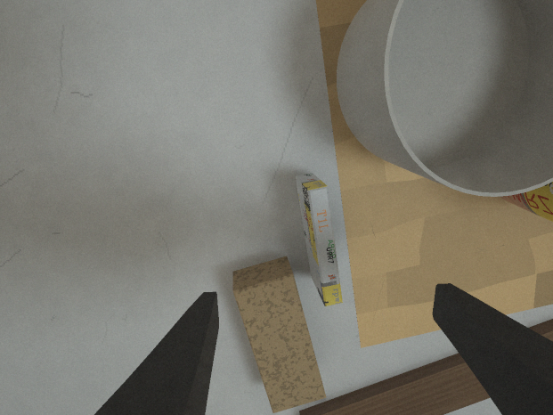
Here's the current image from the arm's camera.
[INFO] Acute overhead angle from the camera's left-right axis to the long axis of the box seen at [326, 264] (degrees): 80
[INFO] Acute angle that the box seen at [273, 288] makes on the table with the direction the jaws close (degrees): 77
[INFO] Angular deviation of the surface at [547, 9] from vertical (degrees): 1
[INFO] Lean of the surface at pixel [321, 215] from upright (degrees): 90
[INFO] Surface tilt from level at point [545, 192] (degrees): 88
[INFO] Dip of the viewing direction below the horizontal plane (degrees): 72
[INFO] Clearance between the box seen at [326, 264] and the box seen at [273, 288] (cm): 1.0
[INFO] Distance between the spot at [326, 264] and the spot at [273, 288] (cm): 2.9
